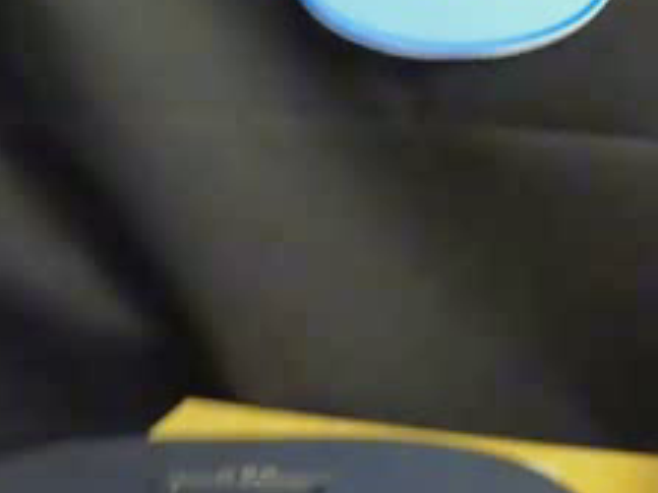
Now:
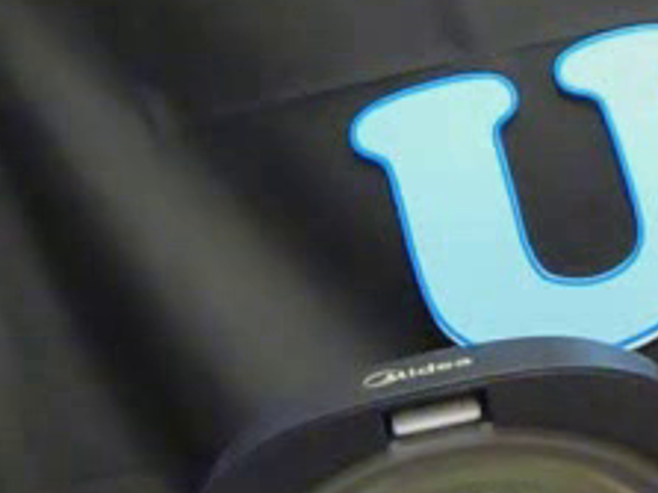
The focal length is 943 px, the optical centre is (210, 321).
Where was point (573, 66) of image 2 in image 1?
out of view
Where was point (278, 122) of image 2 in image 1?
out of view
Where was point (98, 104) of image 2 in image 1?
out of view
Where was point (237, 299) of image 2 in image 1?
out of view
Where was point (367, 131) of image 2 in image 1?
out of view
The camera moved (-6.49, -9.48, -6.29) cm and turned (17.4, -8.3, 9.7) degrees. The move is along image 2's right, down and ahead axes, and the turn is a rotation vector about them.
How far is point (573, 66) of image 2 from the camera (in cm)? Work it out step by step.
Match in image 1: out of view, so can't triangulate
Depth ~ 79.5 cm
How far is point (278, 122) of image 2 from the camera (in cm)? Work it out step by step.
Match in image 1: out of view, so can't triangulate
Depth ~ 91.3 cm
